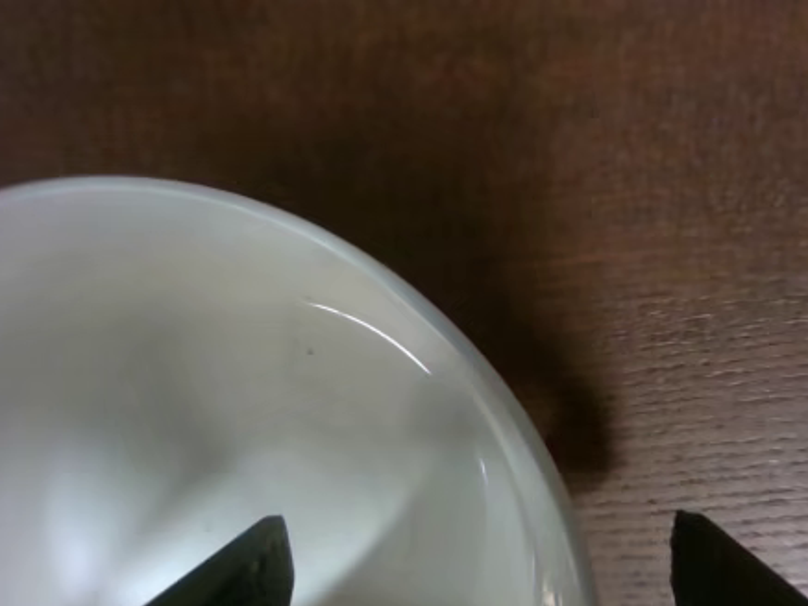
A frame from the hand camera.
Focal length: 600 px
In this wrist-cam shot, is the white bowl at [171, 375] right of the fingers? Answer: No.
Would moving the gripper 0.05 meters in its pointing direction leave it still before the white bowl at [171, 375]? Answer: No.
